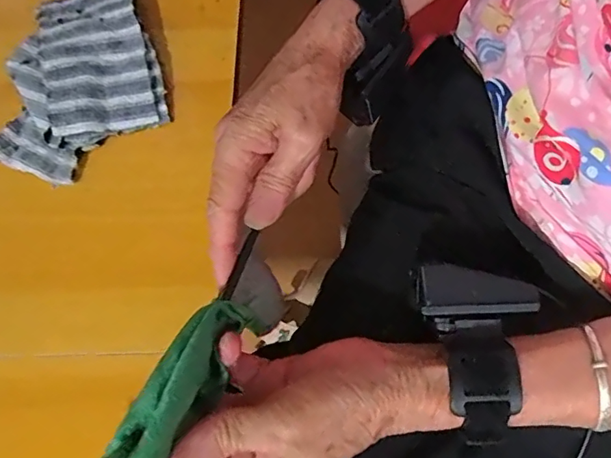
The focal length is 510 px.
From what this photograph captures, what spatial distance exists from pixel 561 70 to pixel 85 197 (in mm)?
309

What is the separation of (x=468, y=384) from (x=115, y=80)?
0.31 m

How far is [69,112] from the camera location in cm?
36.7

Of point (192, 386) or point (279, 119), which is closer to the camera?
point (192, 386)

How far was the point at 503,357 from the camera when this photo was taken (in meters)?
0.24

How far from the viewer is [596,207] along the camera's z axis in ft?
0.82

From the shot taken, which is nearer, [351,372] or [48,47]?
[351,372]

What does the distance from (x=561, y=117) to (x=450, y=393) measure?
0.502ft

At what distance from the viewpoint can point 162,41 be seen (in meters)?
0.40

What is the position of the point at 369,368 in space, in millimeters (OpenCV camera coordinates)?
(33, 69, 247)

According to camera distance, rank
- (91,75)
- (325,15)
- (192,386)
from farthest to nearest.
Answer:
(91,75) → (325,15) → (192,386)

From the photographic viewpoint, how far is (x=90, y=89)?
0.37 metres

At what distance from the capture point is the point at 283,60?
0.940 feet

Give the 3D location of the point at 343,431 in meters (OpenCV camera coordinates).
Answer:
(0.018, 0.092, 0.228)

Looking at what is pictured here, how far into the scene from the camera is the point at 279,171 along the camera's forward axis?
28.6 centimetres

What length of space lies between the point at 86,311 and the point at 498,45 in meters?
0.32

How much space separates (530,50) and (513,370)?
0.18m

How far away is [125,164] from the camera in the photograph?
36.7 centimetres

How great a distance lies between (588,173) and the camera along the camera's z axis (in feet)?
0.81

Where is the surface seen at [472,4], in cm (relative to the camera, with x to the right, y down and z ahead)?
(12.4, -16.4, 36.2)

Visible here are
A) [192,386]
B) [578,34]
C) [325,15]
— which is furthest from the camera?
[325,15]

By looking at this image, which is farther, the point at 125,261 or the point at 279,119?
the point at 125,261

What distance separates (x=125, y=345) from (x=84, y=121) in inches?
6.11
